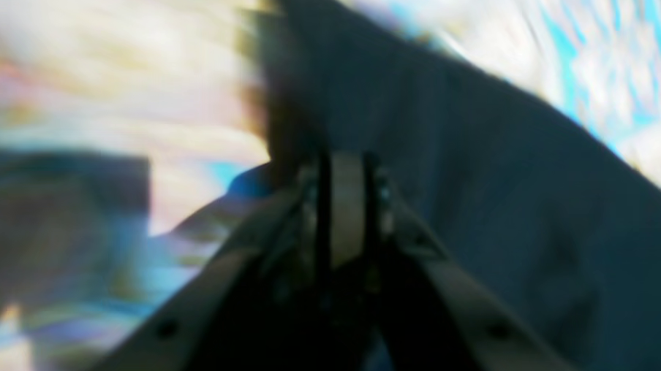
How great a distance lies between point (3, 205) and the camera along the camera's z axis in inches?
4.10

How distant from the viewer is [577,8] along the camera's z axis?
0.185m

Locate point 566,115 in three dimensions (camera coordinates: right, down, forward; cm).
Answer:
(10.6, -3.1, 17.7)

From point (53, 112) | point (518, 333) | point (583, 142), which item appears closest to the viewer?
point (518, 333)

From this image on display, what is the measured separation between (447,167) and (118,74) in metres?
0.110

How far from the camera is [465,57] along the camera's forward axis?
158 mm

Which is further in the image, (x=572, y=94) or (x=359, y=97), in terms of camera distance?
(x=572, y=94)

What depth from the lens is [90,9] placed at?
111 millimetres

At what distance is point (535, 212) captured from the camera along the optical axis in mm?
166

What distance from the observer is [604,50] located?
7.54 inches

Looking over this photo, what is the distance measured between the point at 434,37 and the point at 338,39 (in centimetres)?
4.2

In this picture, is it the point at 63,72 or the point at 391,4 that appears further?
the point at 391,4

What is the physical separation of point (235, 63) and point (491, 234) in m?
0.114

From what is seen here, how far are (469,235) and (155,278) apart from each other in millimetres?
111

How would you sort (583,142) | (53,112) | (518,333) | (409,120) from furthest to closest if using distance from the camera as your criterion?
(583,142), (409,120), (53,112), (518,333)

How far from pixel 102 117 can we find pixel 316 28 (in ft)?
0.233

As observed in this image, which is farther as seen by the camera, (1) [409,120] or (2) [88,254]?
(1) [409,120]

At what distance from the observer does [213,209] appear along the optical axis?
0.402 ft

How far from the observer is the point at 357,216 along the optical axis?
3.84 inches

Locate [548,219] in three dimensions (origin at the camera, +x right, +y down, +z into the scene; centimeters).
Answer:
(9.5, 1.5, 16.8)

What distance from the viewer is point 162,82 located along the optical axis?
0.387 ft

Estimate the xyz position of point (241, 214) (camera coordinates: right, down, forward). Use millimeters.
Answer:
(-28, 9, 125)

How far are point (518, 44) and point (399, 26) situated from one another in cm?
6.0
